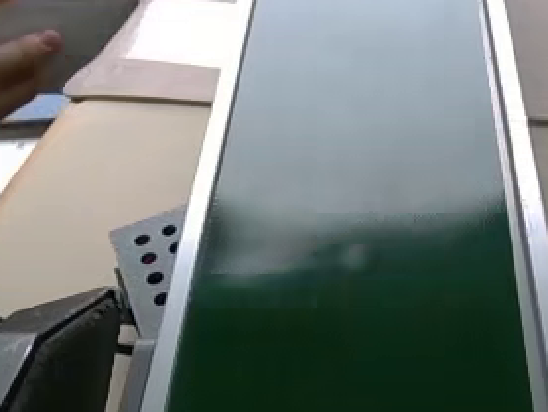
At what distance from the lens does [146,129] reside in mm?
354

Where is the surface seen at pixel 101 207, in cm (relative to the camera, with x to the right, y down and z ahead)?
(-6.9, 0.1, 31.9)

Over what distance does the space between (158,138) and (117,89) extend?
48mm

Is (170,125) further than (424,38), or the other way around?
(170,125)

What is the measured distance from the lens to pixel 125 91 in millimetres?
376

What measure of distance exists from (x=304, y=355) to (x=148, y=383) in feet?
0.094

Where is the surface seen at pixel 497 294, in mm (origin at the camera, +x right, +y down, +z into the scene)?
(43, 17, 145)

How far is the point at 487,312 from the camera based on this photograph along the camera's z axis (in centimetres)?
14.2

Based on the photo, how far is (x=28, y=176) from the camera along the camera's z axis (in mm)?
348

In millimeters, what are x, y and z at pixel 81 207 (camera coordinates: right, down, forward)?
(-78, 1, 322)

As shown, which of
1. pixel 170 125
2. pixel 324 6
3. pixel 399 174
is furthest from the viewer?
pixel 170 125

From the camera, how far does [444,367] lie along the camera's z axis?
0.440 feet

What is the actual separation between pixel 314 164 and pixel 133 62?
23.6cm

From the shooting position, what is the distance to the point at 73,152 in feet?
1.160

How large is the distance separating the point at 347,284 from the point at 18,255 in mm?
194

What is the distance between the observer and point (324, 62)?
0.684 ft

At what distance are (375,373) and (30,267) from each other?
199 mm

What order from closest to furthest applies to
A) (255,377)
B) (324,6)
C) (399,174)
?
(255,377) → (399,174) → (324,6)

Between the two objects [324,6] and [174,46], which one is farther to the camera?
[174,46]

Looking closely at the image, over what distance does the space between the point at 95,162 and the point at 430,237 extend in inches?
8.53

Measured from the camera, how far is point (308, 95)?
0.199m

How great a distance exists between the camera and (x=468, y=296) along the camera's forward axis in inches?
5.73

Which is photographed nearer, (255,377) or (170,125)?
(255,377)
